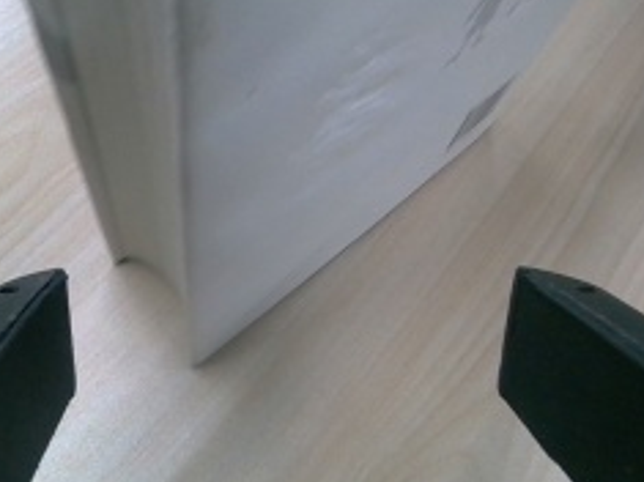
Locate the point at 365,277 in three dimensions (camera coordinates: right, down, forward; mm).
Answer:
(14, 12, 201)

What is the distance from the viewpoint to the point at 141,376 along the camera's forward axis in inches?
6.77

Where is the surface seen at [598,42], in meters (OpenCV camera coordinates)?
(0.114, -0.083, 0.273)

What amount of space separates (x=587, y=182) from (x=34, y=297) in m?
0.208

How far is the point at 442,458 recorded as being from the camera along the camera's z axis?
6.99 inches

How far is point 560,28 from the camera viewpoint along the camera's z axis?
27.3cm

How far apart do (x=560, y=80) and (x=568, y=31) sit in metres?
0.029

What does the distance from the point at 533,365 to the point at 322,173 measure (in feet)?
0.255

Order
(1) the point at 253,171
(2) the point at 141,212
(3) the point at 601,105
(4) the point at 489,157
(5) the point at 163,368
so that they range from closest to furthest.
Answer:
(1) the point at 253,171 < (2) the point at 141,212 < (5) the point at 163,368 < (4) the point at 489,157 < (3) the point at 601,105

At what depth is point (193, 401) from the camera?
17.2 centimetres

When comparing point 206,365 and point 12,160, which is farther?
point 12,160

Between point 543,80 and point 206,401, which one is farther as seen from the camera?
point 543,80

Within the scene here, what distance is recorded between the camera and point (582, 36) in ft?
0.894

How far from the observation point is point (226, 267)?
0.143 m

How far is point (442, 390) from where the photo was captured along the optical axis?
0.615ft

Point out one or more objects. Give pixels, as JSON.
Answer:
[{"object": "book", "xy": [335, 89]}]

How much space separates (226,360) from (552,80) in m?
0.175

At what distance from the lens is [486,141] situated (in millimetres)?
237
